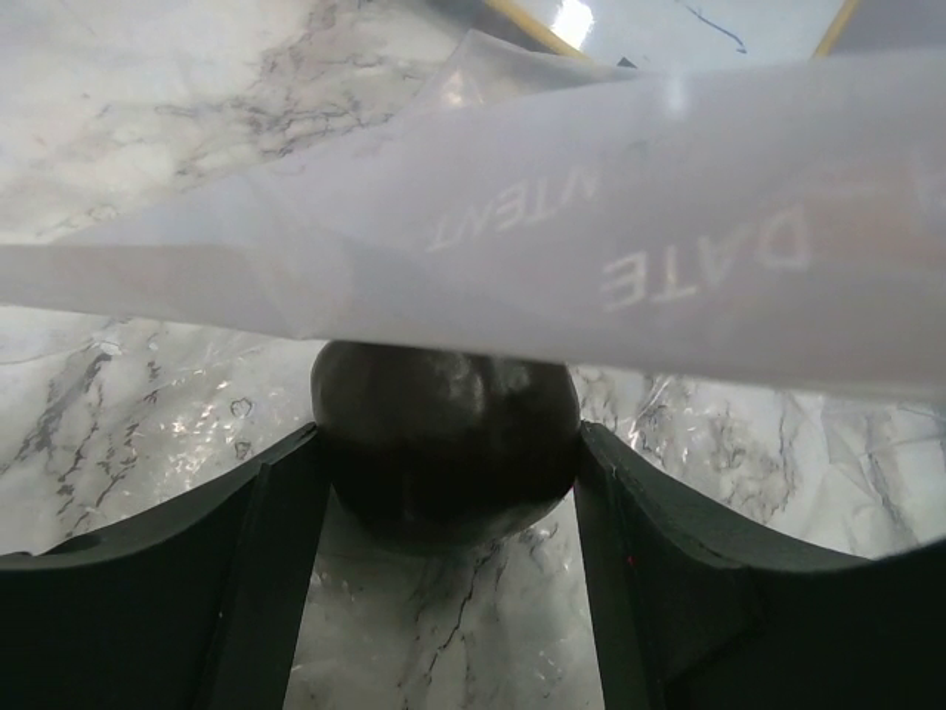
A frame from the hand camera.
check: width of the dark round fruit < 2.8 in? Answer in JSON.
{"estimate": true}
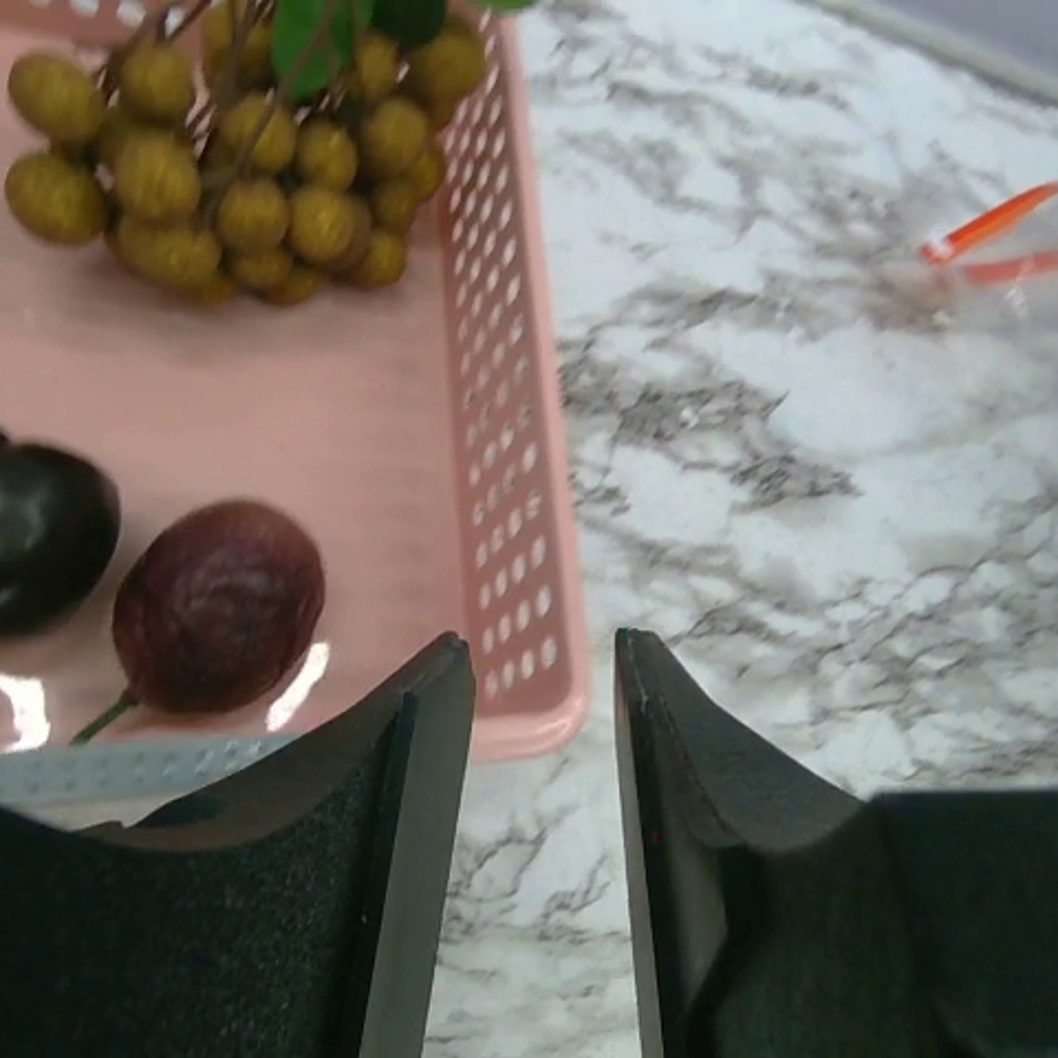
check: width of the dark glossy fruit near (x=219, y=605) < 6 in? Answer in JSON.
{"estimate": true}
